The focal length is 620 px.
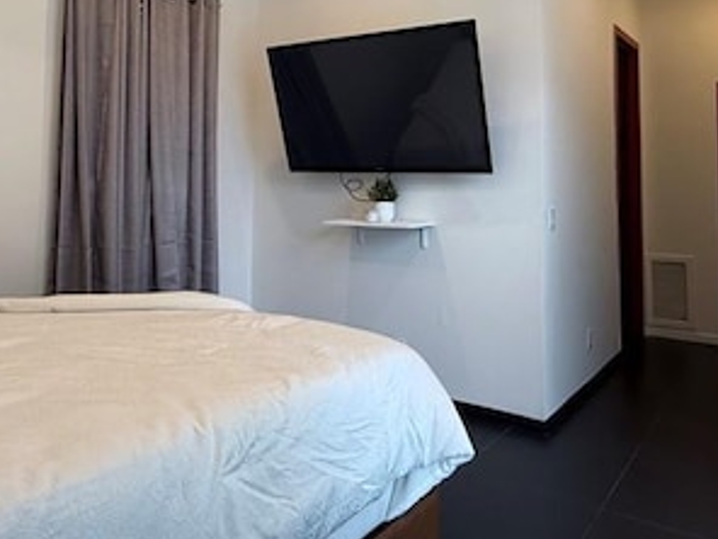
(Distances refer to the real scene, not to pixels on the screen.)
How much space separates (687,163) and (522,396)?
2.70 m

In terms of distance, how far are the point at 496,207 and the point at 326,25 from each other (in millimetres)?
1533

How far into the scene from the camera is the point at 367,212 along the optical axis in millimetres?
3535

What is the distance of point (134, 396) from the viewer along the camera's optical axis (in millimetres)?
1459

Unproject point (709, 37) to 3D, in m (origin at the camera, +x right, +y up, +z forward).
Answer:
(2.65, 1.78, 4.46)

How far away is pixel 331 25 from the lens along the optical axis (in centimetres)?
358

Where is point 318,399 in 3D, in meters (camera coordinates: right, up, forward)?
(-0.10, -0.30, 1.63)

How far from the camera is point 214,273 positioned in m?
3.59

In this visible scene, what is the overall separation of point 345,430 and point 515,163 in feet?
6.27

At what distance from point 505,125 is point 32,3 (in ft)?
7.89

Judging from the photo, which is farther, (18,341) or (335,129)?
(335,129)

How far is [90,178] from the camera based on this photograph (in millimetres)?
3000

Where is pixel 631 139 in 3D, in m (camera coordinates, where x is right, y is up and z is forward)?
(2.09, 1.04, 4.68)

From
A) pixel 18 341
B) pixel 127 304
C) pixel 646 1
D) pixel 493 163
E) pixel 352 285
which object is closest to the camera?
pixel 18 341

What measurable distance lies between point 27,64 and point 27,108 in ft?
0.68

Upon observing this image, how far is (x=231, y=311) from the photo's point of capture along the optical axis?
2.40 metres

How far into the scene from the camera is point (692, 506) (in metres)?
2.59

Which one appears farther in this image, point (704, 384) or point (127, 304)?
point (704, 384)

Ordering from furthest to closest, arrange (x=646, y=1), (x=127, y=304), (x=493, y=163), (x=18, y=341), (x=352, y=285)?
(x=646, y=1) > (x=352, y=285) > (x=493, y=163) > (x=127, y=304) > (x=18, y=341)

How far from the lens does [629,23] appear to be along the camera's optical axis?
14.4 feet

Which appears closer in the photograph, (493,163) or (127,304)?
(127,304)

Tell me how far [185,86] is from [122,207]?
0.77 metres

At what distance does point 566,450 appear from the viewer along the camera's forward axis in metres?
3.07
